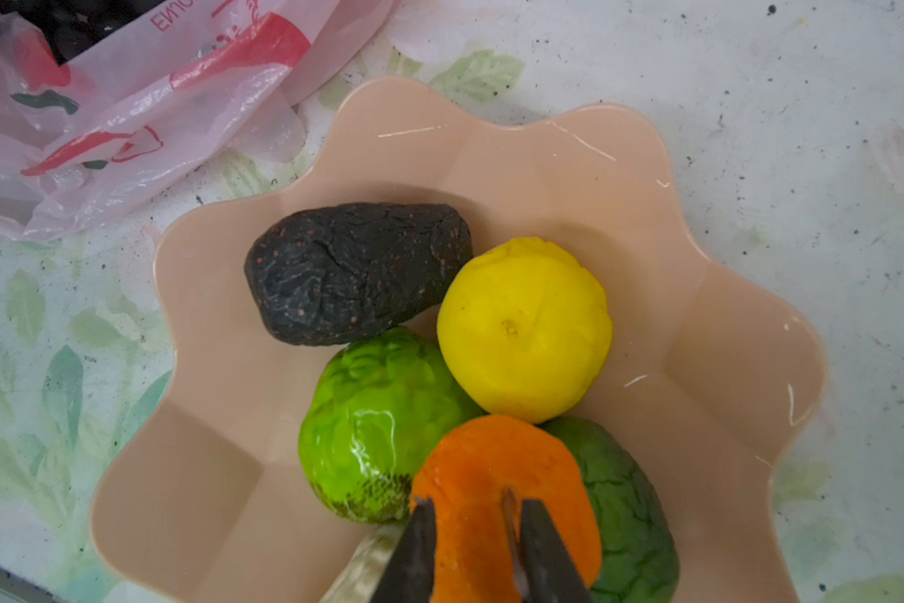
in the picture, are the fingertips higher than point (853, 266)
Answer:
no
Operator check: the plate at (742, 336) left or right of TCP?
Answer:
right
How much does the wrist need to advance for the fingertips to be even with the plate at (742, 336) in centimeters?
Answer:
7 cm
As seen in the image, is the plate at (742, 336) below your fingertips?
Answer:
no
